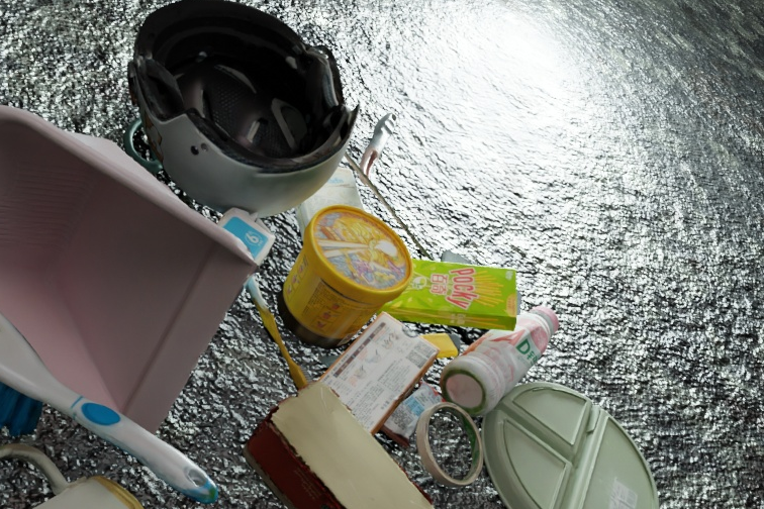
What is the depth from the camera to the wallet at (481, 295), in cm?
113.9
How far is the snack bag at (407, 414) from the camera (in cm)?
95.7
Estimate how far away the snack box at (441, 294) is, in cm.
105.8
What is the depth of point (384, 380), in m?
0.926
